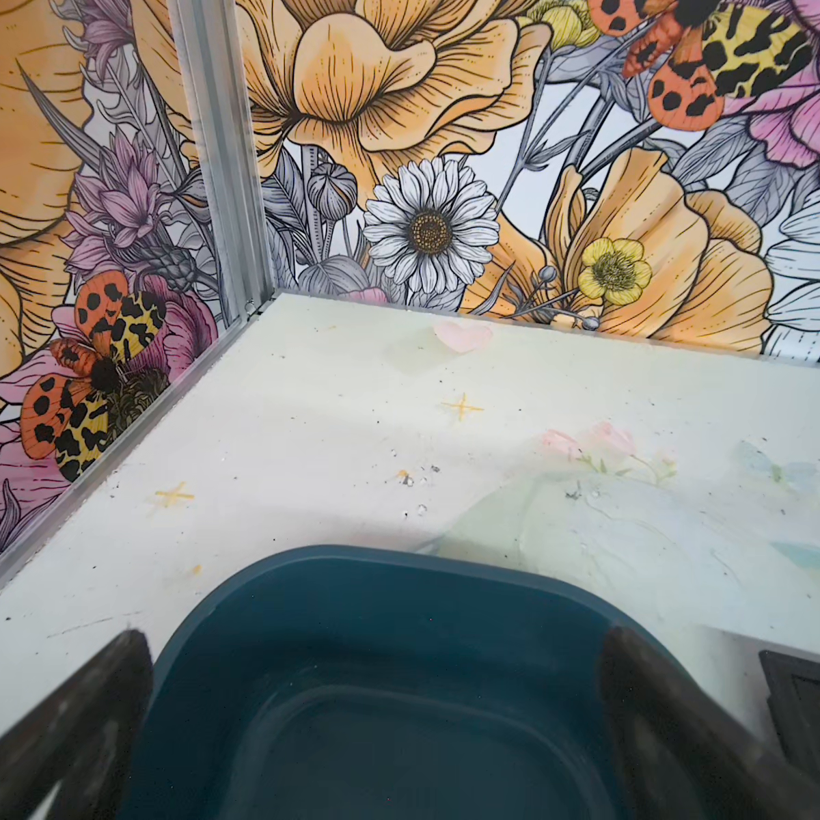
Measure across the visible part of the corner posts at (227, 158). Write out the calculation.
True span ≈ 5.2 cm
Opposite edges: (200, 163), (255, 155)
Span in the image = sqrt((255 - 200)^2 + (163 - 155)^2) = 56 px
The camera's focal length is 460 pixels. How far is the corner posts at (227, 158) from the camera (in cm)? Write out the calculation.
Depth = focal length * true span / span in the image = 460 * 5.2 / 56 = 42.7 cm
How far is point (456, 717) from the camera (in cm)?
18.0
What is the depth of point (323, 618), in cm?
17.7
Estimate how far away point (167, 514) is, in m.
0.26
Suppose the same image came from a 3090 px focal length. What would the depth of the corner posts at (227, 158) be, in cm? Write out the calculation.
Depth = focal length * true span / span in the image = 3090 * 5.2 / 56 = 286.9 cm
